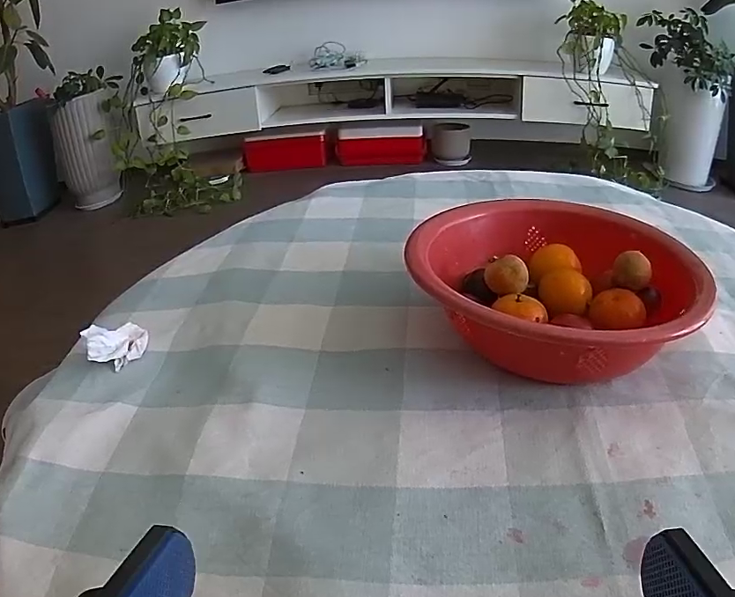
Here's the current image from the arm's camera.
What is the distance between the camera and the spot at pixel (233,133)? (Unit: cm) 204.3 cm
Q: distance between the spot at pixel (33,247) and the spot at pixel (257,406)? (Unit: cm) 211.3 cm
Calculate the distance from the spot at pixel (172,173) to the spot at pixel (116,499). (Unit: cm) 198.8 cm
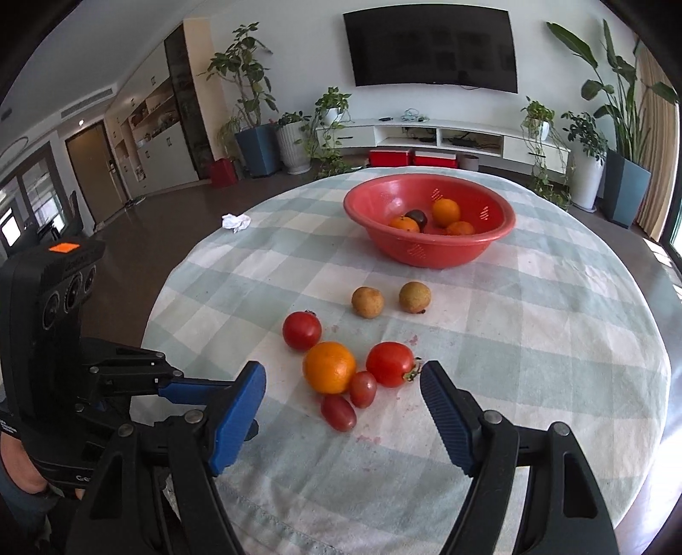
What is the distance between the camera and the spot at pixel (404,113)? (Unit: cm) 178.7 cm
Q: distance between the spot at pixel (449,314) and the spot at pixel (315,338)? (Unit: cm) 11.8 cm
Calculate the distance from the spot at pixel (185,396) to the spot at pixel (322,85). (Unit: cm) 259.8 cm
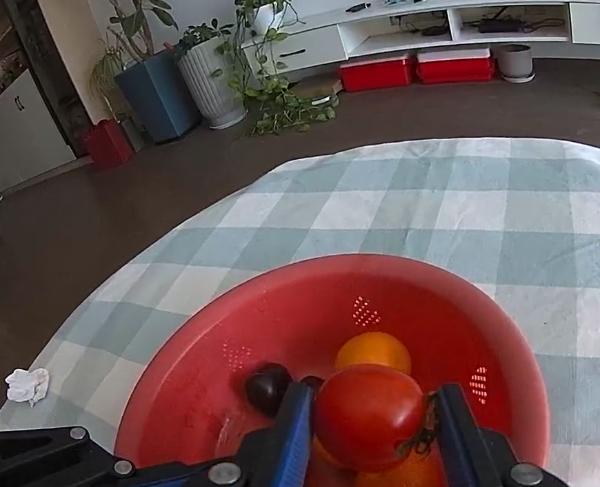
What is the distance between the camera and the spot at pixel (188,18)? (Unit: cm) 222.5 cm
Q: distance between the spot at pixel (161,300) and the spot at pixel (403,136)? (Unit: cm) 135.0 cm
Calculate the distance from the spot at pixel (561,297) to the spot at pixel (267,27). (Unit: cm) 204.6 cm
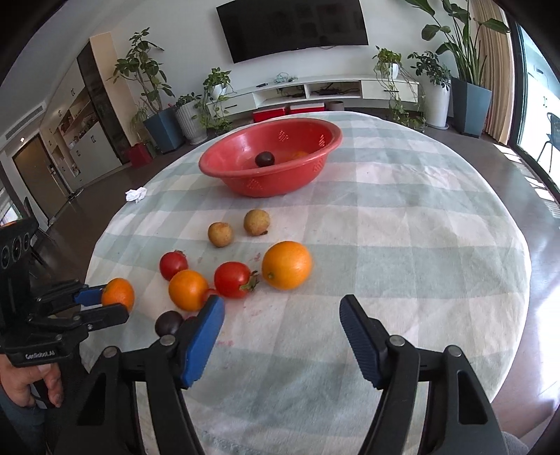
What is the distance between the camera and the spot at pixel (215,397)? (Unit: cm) 12.2 cm
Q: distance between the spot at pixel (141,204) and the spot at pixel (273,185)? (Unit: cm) 29.1 cm
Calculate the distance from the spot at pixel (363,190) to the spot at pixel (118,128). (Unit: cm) 345.6 cm
